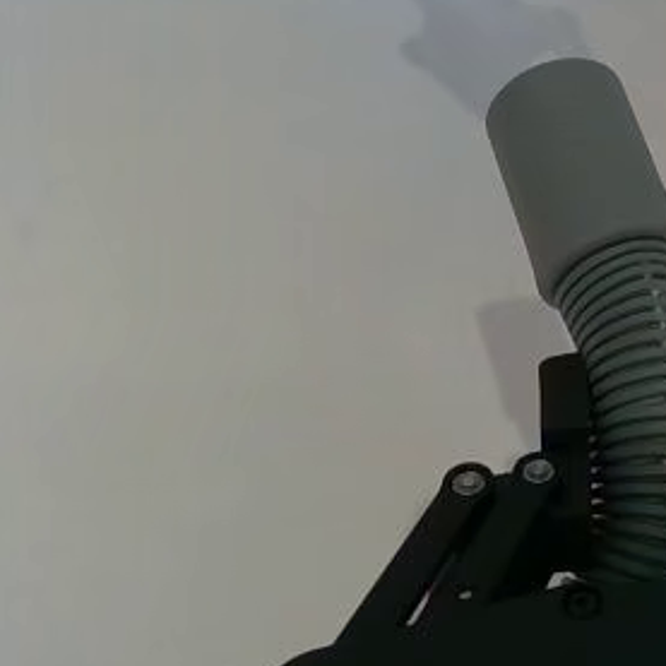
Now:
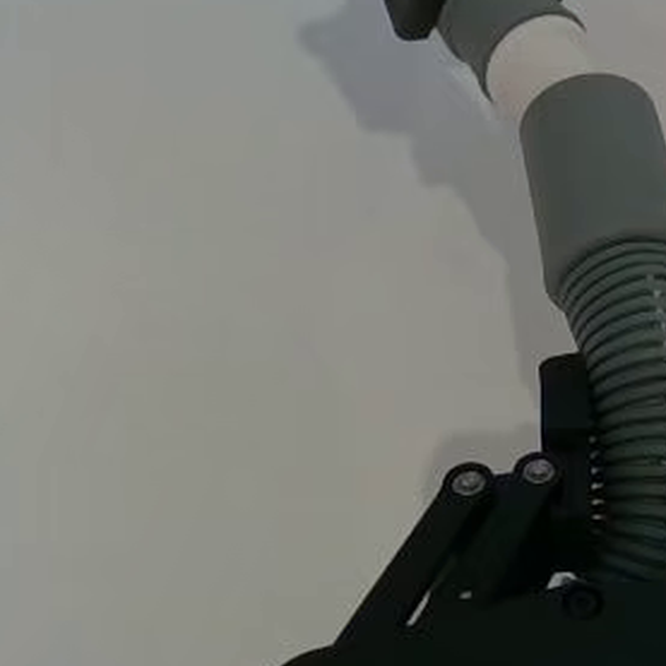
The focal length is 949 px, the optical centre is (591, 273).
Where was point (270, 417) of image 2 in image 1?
[351, 422]
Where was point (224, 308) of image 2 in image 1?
[307, 327]
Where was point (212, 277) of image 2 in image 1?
[295, 299]
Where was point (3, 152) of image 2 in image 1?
[110, 188]
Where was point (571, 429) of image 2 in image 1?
on the gripper
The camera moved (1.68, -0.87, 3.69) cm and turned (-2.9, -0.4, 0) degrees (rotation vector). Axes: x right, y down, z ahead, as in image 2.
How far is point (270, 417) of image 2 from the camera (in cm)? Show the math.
In image 1: (351, 422)
Lens distortion: small
With the camera's turn undone = (351, 422) rotated by (2.9, 0.4, 0) degrees = (360, 373)
Disparity in x = 360 - 270 = 90 px
Pixels from centre = 360 - 591 = -231 px
Depth = (focal length * move right - pixels from centre * move ahead) / disparity = (949 * 1.68 - (-231) * 3.69) / 90 = (1594.32 - (-852.39)) / 90 = 2446.71 / 90 = 27.2 cm
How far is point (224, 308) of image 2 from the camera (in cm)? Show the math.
In image 1: (307, 327)
Lens distortion: small
With the camera's turn undone = (307, 327) rotated by (2.9, 0.4, 0) degrees = (315, 279)
Disparity in x = 315 - 224 = 91 px
Pixels from centre = 315 - 591 = -276 px
Depth = (focal length * move right - pixels from centre * move ahead) / disparity = (949 * 1.68 - (-276) * 3.69) / 91 = (1594.32 - (-1018.44)) / 91 = 2612.76 / 91 = 28.7 cm
